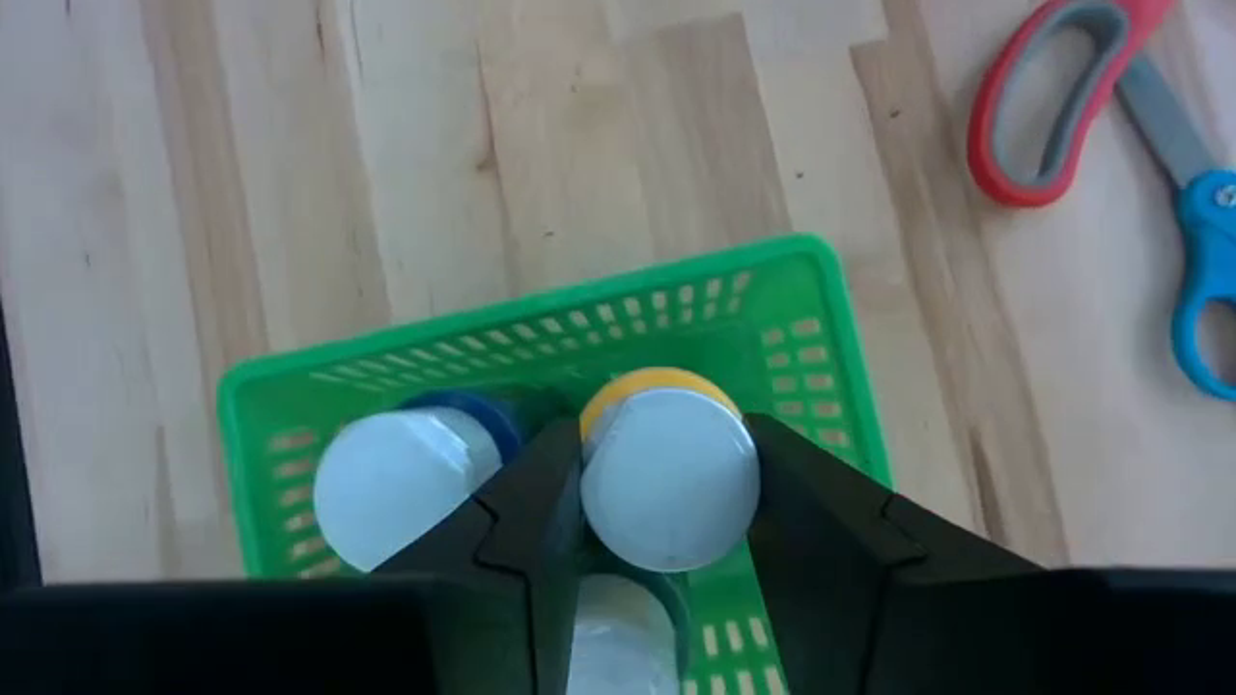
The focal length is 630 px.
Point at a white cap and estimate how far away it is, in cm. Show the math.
Location: (671, 470)
Endpoints: (671, 389), (671, 570)
Apparent size = 570 - 389 = 181 px
Physical size ~ 2.6 cm
Distance = focal length * physical size / apparent size = 630 * 2.6 / 181 = 9.0 cm
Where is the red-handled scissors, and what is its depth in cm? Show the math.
Location: (1126, 31)
Endpoints: (1000, 52), (1099, 109)
Apparent size = sqrt((1099 - 1000)**2 + (109 - 52)**2) = 114 px
Physical size ~ 3.2 cm
Distance = focal length * physical size / apparent size = 630 * 3.2 / 114 = 17.7 cm
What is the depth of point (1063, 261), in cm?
19.1
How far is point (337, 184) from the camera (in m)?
0.214
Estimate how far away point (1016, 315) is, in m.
0.192
